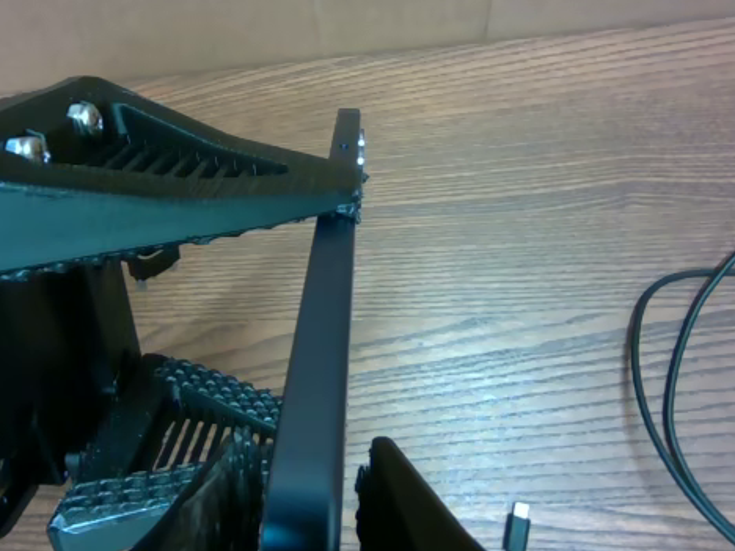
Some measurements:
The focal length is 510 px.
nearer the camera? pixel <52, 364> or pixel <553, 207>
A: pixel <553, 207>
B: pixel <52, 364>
B: pixel <52, 364>
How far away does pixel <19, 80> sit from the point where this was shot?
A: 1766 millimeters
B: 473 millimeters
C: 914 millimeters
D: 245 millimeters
B: 473 millimeters
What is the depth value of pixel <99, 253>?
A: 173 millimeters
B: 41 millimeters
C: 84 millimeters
C: 84 millimeters
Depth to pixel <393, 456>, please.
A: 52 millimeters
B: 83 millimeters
B: 83 millimeters
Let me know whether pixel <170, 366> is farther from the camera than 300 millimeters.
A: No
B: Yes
A: No
